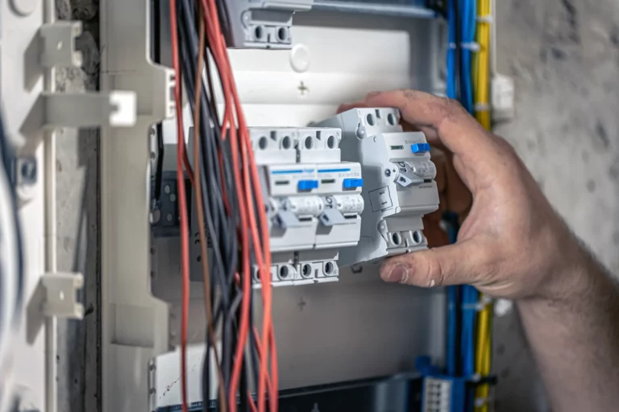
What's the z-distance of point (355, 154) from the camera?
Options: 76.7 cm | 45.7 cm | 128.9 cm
76.7 cm
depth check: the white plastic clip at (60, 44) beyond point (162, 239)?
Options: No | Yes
No
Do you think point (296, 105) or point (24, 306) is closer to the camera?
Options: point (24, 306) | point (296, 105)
point (24, 306)
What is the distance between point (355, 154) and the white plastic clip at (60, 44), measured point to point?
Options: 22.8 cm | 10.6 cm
22.8 cm
